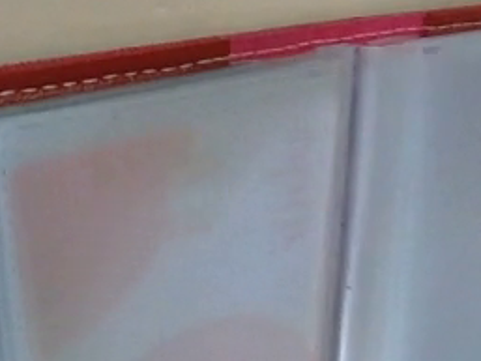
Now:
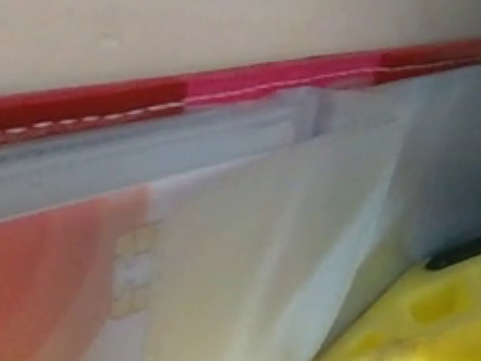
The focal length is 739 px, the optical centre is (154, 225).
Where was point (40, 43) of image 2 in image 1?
[109, 12]
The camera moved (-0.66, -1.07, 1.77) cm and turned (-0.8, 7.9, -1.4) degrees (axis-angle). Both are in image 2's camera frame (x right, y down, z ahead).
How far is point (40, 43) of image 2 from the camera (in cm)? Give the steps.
Match in image 1: (109, 12)
Lens distortion: small
With the camera's turn undone = (109, 12) rotated by (0.8, -7.9, 1.4) degrees = (10, -5)
Parallax in y = -5 - 43 = -48 px
Pixels from centre = -5 - 225 = -230 px
Depth = (focal length * move down - pixels from centre * move ahead) / parallax = (739 * (-1.07) - (-230) * 1.77) / (-48) = (-790.73 - (-407.1)) / (-48) = -383.63 / (-48) = 8.0 cm
